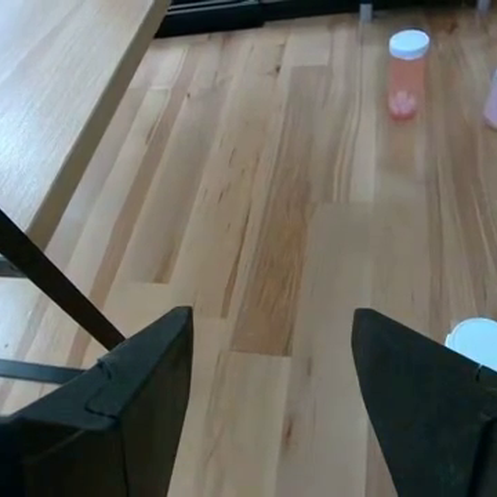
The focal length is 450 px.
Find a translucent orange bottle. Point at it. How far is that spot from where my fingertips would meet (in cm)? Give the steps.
Where the fingertips would meet: at (282, 330), depth ~ 11.0 cm
Translucent orange bottle: at (410, 42), depth ~ 30.9 cm
Ahead = object depth - fingertip depth = 30.9 - 11.0 = 19.9 cm
Right of the fingertips ~ 10.8 cm
Down from the fingertips ~ -16.5 cm
Distance = sqrt(ahead**2 + right**2 + down**2) = sqrt(19.9**2 + 10.8**2 + (-16.5)**2) = 28.0 cm
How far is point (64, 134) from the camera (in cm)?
18.3
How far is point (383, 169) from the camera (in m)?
0.326
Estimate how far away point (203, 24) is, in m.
0.492
